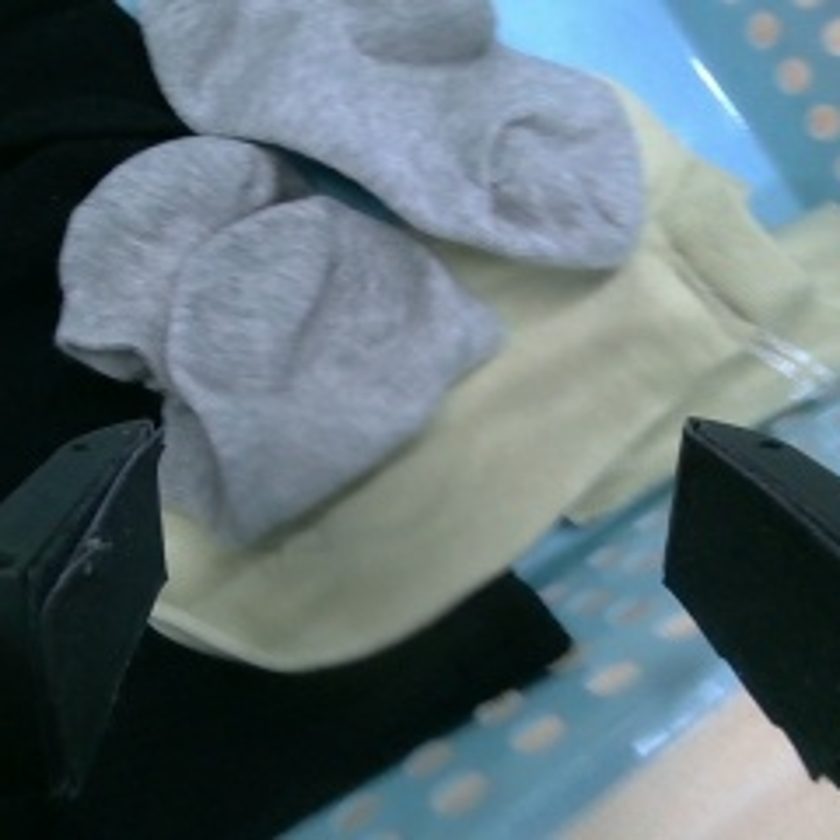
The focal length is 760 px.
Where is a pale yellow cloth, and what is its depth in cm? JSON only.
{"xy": [649, 341], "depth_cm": 18.4}
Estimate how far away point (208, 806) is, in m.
0.145
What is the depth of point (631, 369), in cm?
18.3
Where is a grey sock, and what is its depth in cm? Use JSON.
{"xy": [253, 299], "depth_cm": 15.5}
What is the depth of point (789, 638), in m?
0.077
